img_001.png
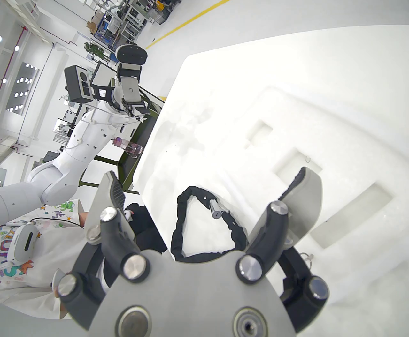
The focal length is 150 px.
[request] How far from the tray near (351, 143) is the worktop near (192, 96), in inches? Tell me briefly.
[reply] About 18.4 inches apart.
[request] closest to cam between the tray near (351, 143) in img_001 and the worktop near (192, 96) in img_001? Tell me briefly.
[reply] Should be the tray.
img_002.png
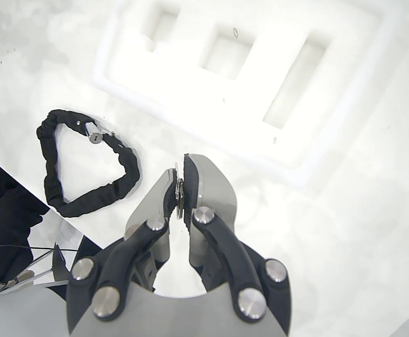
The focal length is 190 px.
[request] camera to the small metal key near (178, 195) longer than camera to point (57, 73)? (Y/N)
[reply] N
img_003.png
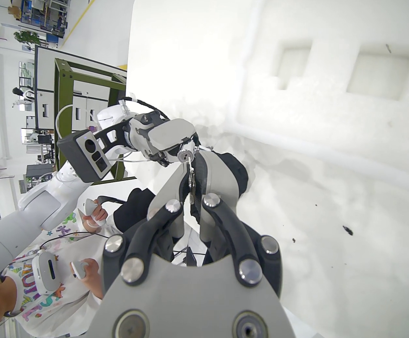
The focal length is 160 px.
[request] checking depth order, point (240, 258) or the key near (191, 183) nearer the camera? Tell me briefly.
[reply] point (240, 258)
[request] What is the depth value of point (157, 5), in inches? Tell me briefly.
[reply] Estimated at 15.1 inches.
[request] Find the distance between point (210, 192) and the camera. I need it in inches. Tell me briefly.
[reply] It's roughly 3.7 inches from the lens.
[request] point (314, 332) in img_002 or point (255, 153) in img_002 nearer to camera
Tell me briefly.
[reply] Point (255, 153) in img_002.
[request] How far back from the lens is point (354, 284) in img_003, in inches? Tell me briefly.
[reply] Roughly 7.9 inches from the viewpoint.
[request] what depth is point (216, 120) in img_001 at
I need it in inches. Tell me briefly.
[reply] Approximately 16.2 inches.
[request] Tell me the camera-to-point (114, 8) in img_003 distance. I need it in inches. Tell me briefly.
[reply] Point (114, 8) in img_003 sits about 86.3 inches away.
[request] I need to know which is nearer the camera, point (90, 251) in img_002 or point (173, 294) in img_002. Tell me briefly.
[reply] Point (173, 294) in img_002, it seems.
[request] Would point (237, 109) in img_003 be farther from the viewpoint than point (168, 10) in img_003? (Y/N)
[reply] N
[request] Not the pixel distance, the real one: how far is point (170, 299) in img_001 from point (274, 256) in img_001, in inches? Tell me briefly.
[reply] 1.8 inches
